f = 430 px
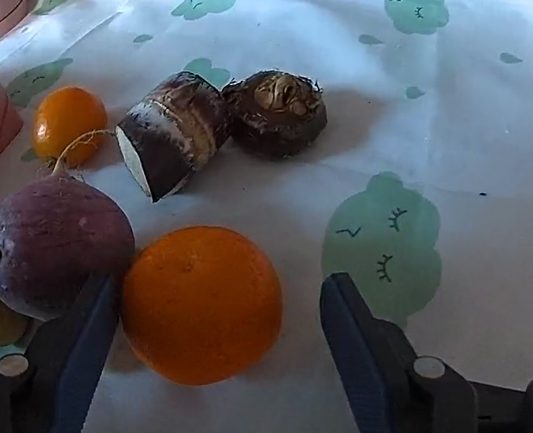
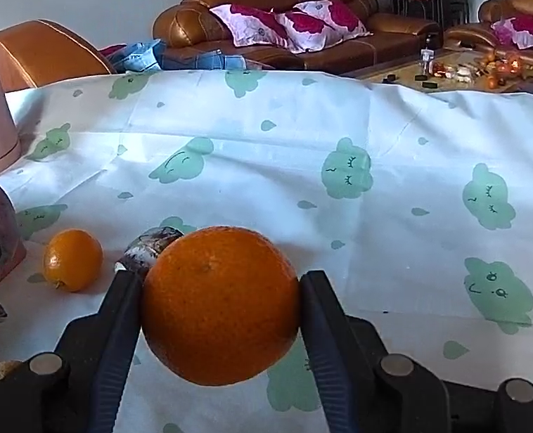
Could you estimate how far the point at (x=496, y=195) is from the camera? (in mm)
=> 317 mm
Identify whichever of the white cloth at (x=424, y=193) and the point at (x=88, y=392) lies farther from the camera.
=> the white cloth at (x=424, y=193)
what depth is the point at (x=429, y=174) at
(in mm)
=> 338 mm
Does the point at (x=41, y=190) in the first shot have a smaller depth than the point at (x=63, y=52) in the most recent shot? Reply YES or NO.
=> YES
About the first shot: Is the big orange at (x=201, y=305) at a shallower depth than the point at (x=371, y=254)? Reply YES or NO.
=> YES
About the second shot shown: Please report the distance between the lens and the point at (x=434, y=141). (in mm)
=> 342 mm
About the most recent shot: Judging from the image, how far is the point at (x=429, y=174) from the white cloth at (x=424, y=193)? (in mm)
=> 20 mm
